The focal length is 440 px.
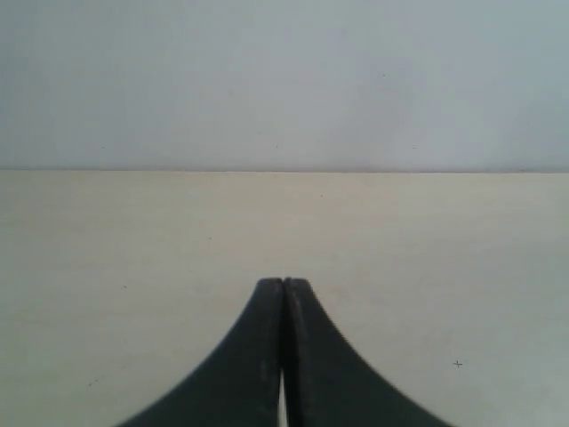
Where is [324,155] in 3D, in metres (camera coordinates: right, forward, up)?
(0.072, 0.744, 0.066)

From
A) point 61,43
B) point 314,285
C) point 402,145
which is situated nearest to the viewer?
point 314,285

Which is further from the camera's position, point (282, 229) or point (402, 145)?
point (402, 145)

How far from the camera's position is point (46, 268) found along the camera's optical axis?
0.447 meters

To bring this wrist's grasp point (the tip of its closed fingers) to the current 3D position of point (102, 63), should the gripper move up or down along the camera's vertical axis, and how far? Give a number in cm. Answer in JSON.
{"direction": "up", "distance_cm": 20.3}

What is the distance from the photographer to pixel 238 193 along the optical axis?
2.068ft

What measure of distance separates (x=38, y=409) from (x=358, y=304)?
294 millimetres

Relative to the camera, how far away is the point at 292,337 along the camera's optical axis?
0.090 m

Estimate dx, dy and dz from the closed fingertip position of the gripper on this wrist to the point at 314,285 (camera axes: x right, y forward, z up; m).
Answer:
(0.032, 0.356, -0.067)

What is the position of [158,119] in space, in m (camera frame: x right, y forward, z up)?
(-0.180, 0.637, 0.108)

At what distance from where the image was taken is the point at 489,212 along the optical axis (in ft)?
2.229

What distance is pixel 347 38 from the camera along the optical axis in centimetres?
64.4

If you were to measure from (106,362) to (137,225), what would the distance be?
0.652ft

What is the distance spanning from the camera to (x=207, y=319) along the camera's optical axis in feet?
1.355

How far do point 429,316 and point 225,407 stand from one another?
1.438 feet

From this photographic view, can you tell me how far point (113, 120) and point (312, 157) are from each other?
316 mm

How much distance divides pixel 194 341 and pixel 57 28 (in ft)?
1.387

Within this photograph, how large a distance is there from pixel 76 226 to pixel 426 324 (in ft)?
1.317

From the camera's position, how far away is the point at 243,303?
0.438m

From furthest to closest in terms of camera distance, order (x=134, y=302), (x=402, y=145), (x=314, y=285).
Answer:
(x=402, y=145) > (x=314, y=285) > (x=134, y=302)

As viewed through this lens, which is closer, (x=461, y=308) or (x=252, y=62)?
(x=461, y=308)

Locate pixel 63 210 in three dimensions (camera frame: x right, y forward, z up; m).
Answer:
(-0.267, 0.537, -0.020)

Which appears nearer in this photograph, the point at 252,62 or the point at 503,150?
the point at 252,62

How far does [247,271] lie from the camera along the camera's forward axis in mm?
480

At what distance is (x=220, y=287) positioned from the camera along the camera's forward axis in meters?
0.454

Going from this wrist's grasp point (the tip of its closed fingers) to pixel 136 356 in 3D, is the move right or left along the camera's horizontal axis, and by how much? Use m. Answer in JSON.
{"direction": "left", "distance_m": 0.124}

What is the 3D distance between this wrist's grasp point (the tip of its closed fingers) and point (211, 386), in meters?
0.053
